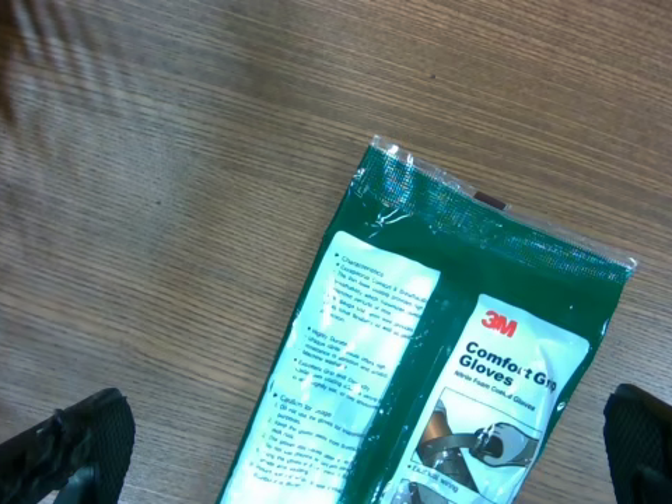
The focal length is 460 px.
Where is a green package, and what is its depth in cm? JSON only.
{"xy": [457, 303], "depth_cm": 20.8}
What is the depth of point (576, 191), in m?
0.223
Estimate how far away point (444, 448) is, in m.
0.209
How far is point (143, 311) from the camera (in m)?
0.212
